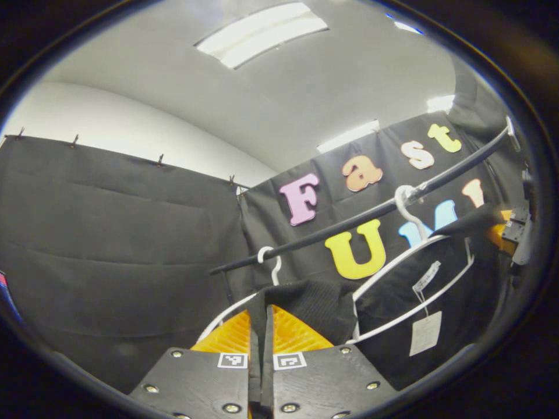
<question>Give me the range from the camera to the black rail at pixel [353, 221]. Tell me briefly.</question>
<answer>Roughly 11.3 inches from the viewpoint.</answer>
<question>The point at [290, 347] is how far from the camera? Tell me briefly.</question>
<answer>Approximately 2.8 inches.</answer>
<question>Is the point at [243, 244] nearer the camera than the point at [118, 219], or is it the reverse? Tell me briefly.</question>
<answer>The point at [118, 219] is closer.</answer>
